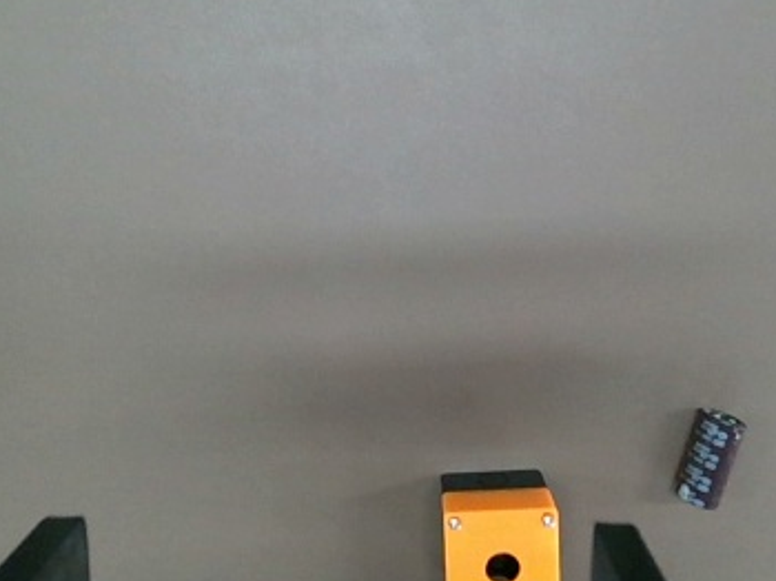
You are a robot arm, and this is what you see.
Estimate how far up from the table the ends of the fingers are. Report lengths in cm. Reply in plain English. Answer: The tool tip's height over the table is 41.8cm.
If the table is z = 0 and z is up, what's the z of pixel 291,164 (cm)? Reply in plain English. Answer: Relative to the table, the height of pixel 291,164 is 0.0cm.
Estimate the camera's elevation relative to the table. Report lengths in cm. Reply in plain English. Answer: The camera is 57.4cm above the table.
